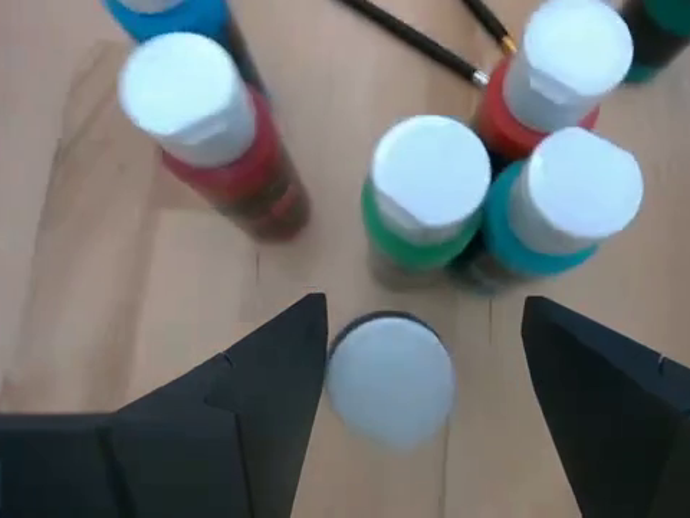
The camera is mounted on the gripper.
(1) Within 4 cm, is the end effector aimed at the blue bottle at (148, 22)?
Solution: No.
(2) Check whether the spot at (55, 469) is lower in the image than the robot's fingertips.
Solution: Yes.
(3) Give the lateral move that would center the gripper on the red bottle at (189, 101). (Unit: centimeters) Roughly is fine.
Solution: 6 cm left, roughly.
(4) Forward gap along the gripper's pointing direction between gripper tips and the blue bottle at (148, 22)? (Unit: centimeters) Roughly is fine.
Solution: Approximately 5 cm.
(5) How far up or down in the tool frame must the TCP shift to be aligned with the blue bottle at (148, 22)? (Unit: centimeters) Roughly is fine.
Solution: You'd move 7 cm up.
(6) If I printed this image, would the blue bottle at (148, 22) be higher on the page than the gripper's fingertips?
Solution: Yes.
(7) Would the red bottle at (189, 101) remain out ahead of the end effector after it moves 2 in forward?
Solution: No.
